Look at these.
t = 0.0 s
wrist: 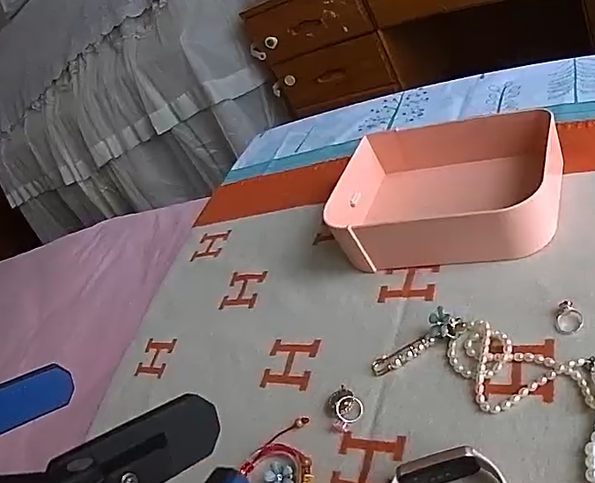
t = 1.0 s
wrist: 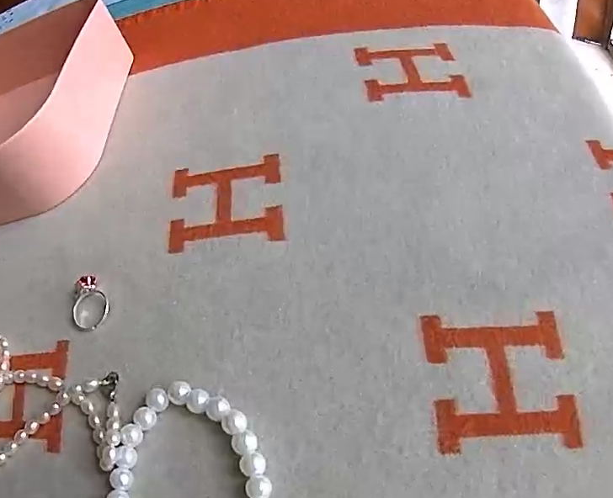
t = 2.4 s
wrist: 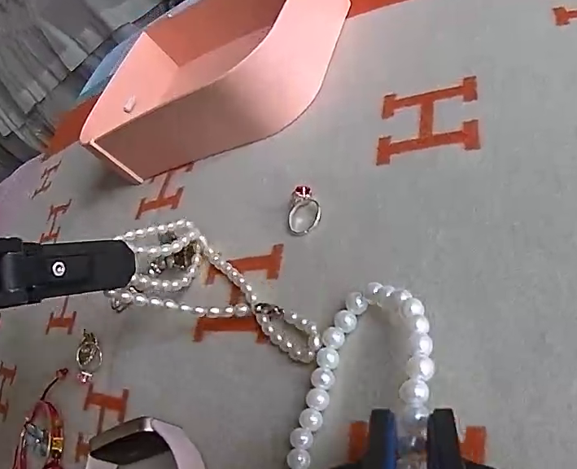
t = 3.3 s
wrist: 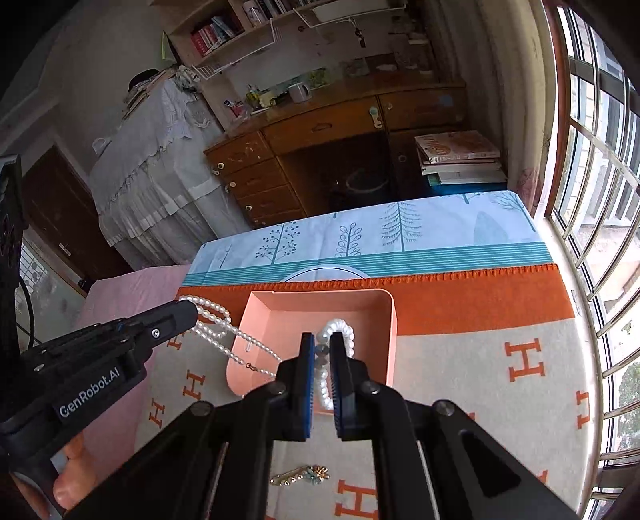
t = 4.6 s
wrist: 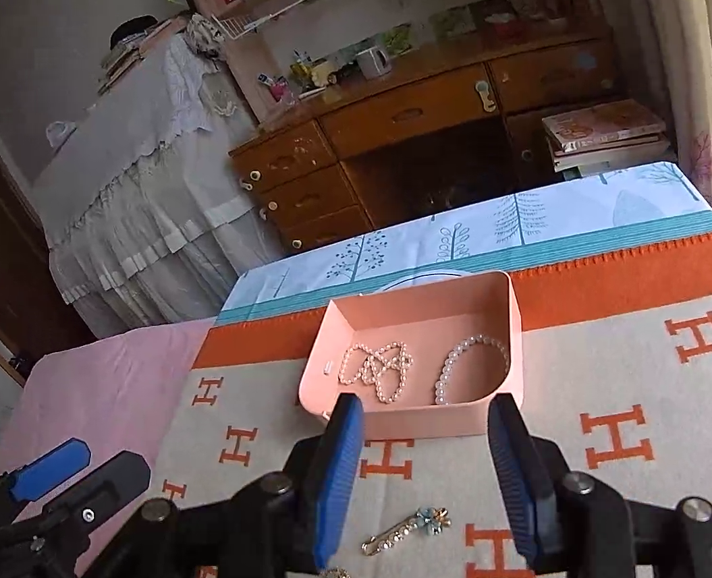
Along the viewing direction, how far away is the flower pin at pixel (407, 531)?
250 mm
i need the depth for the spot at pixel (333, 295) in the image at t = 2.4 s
185 mm
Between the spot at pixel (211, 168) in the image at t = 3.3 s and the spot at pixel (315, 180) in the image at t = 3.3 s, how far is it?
591 mm
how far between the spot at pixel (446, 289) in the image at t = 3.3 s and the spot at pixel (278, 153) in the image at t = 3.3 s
966 mm
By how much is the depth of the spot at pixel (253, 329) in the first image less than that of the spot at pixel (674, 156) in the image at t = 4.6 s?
181 mm
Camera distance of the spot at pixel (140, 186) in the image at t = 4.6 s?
1392 mm
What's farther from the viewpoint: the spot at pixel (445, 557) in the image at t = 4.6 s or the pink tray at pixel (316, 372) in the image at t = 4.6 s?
the pink tray at pixel (316, 372) in the image at t = 4.6 s
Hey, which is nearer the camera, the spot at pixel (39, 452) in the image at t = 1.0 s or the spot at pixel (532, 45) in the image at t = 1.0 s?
the spot at pixel (39, 452) in the image at t = 1.0 s
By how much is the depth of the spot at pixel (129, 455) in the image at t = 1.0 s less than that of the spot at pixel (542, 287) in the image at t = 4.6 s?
204 mm
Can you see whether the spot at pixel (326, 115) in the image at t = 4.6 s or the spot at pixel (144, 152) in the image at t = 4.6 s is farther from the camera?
the spot at pixel (144, 152) in the image at t = 4.6 s
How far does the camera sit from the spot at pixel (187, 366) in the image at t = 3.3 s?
336 mm
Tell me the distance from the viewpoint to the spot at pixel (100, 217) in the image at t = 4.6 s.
1561 mm
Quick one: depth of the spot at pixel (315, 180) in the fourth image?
1290 mm
